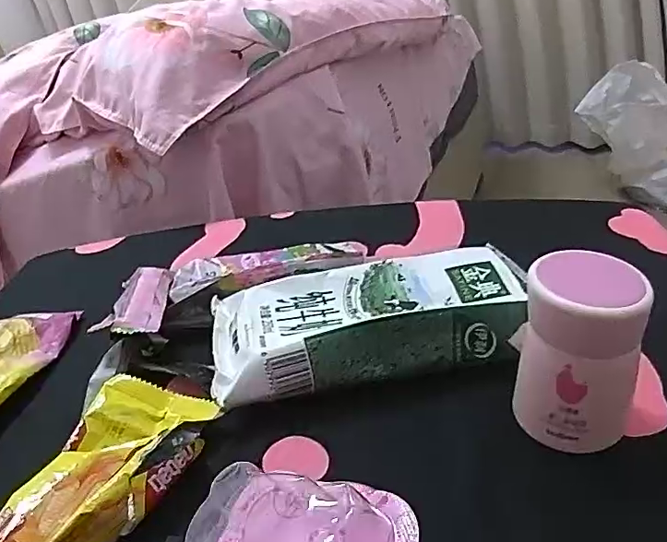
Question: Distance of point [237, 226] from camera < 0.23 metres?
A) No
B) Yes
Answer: A)

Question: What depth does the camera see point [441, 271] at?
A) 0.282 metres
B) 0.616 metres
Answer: A)

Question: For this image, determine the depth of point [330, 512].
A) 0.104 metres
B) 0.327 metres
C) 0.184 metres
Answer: A)

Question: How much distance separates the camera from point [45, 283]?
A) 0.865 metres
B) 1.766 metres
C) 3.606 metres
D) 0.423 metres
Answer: D)

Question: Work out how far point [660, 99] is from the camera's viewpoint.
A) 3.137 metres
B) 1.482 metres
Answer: B)

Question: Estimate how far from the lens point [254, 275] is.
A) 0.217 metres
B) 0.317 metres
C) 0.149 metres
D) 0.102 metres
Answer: B)

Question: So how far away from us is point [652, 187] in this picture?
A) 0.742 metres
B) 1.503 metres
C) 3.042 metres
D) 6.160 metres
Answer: B)

